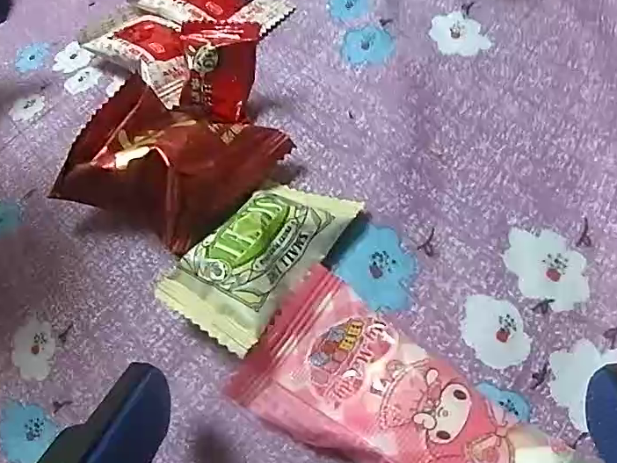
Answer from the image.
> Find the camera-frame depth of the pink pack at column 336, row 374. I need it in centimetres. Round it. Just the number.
12
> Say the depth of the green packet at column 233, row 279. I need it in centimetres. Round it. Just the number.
13
